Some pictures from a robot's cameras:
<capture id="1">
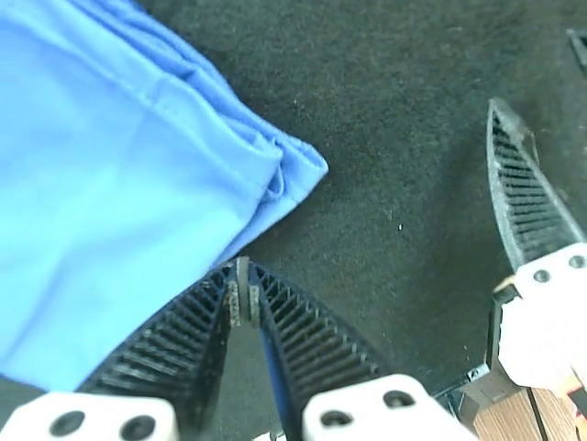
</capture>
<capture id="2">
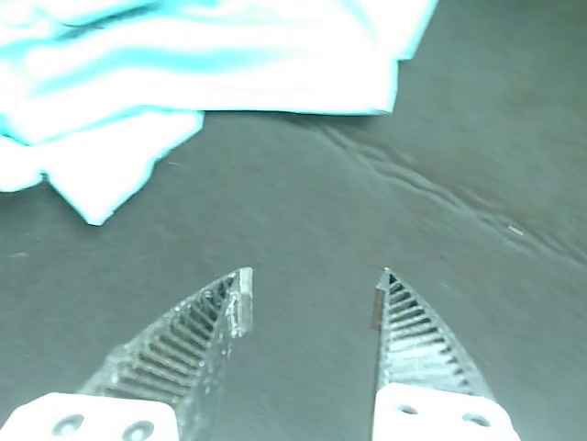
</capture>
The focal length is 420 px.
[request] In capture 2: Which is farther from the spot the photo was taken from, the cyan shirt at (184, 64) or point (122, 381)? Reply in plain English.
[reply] Of the cyan shirt at (184, 64) and point (122, 381), the one sitting further away is the cyan shirt at (184, 64).
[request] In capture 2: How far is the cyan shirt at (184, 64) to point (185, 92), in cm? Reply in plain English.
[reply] The actual distance between the cyan shirt at (184, 64) and point (185, 92) is close to 1.7 cm.
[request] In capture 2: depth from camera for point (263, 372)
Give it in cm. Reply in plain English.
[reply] The estimated depth of point (263, 372) from the camera is 25.7 cm.
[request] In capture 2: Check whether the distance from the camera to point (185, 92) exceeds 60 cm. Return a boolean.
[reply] False
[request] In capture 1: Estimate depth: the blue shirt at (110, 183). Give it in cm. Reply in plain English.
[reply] The camera's distance to the blue shirt at (110, 183) comes out to 17.2 cm.
